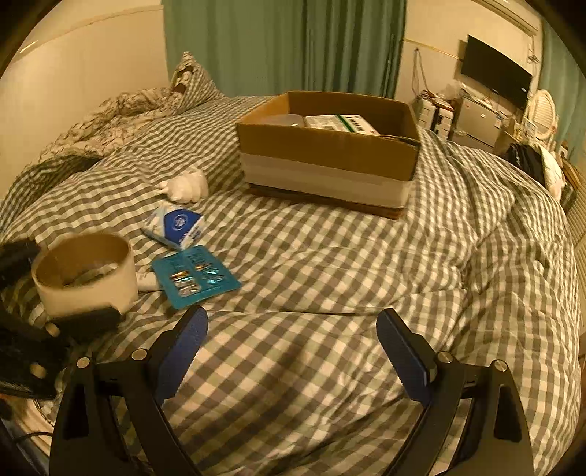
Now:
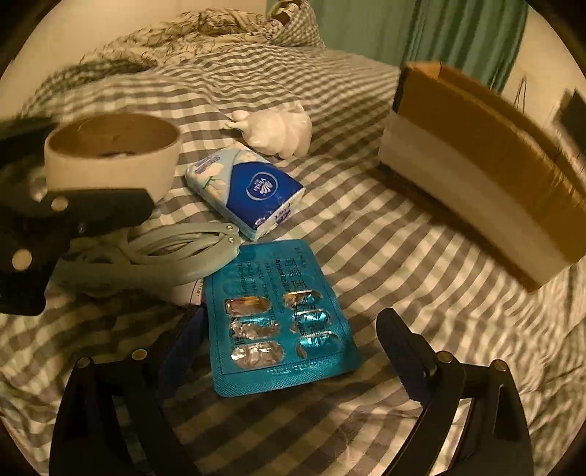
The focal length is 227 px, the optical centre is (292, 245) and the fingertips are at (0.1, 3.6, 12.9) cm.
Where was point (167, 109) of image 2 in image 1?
[122, 191]
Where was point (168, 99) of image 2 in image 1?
[120, 184]
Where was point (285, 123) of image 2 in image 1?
[189, 181]
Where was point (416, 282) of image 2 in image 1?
[272, 238]
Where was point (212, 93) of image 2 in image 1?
[144, 173]
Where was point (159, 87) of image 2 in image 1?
[112, 177]
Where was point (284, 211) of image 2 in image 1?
[194, 231]
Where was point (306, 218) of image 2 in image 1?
[210, 229]
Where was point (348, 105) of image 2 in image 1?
[234, 149]
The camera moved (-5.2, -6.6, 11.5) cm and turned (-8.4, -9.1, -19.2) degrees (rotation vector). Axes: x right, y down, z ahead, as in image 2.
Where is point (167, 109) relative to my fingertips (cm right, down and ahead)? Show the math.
Match in image 1: (122, 191)
Lens distortion: too large to triangulate
Depth by eye ≈ 14.4 cm
Right of the camera ≈ -10.6 cm
Down from the camera ≈ -11.6 cm
Offset = (right, down, depth) - fingertips = (-10.6, -11.6, 14.4) - (0.1, 3.6, 12.9) = (-10.7, -15.2, 1.5) cm
Between the fingers? no
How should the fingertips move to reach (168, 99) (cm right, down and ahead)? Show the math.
Match in image 1: (120, 184)
Lens distortion: too large to triangulate
Depth by eye ≈ 14.5 cm
Right of the camera ≈ -10.9 cm
Down from the camera ≈ -12.9 cm
Offset = (right, down, depth) - fingertips = (-10.9, -12.9, 14.5) - (0.1, 3.6, 12.9) = (-11.0, -16.5, 1.6) cm
Between the fingers? no
